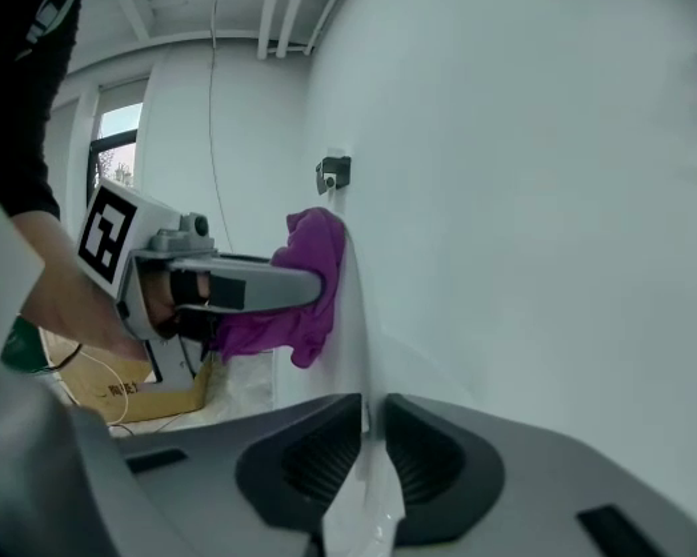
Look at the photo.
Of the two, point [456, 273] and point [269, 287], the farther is point [456, 273].
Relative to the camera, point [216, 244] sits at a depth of 1.626 meters.
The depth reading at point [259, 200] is 1.679 meters.
